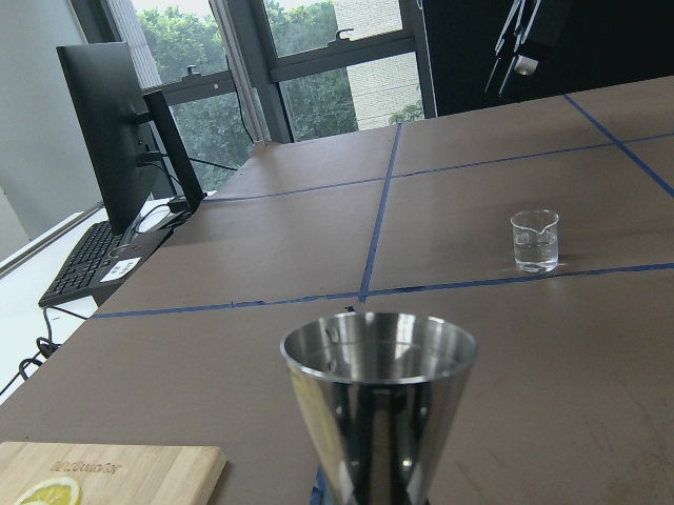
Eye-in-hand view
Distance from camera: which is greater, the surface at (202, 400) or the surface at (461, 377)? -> The surface at (202, 400) is more distant.
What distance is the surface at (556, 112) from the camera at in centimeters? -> It's about 107.2 cm away.
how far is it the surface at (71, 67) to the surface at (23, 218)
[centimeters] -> About 158.0 cm apart.
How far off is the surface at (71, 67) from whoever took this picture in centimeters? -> 77.8 cm, roughly.
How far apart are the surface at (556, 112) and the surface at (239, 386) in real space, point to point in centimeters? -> Somewhere around 93.3 cm.
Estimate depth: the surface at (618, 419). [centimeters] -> I'd estimate 36.4 cm.
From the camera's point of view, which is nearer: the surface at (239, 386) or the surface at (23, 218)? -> The surface at (239, 386), I think.
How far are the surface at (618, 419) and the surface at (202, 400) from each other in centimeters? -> Just about 36.5 cm.
